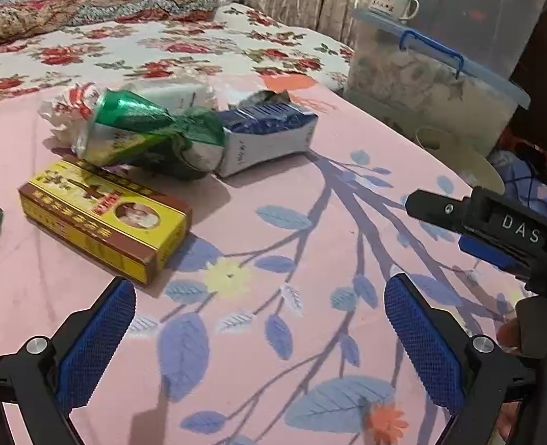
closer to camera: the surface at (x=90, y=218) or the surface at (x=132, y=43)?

surface at (x=90, y=218)

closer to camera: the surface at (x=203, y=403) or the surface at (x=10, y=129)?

surface at (x=203, y=403)

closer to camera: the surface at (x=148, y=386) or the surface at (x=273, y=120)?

surface at (x=148, y=386)

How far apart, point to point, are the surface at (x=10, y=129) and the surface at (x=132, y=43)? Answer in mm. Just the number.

771

